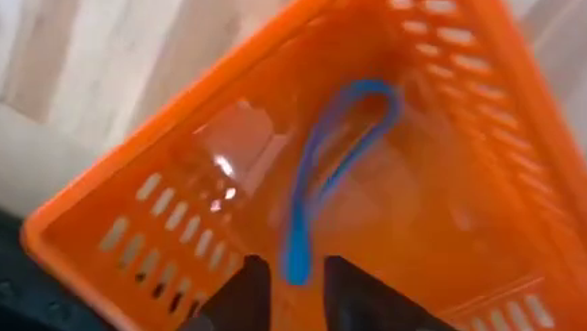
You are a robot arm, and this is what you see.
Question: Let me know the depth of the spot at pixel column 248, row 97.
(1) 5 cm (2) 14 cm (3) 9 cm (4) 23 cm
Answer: (2)

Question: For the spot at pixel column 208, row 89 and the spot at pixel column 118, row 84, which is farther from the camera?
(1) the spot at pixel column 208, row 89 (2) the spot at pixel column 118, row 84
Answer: (2)

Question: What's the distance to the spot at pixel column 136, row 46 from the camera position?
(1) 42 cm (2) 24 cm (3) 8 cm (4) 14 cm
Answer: (4)

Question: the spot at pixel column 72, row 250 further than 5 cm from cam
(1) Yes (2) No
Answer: (1)

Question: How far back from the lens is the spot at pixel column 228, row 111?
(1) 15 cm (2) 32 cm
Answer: (1)

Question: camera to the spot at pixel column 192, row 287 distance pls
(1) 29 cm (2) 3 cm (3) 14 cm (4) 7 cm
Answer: (3)

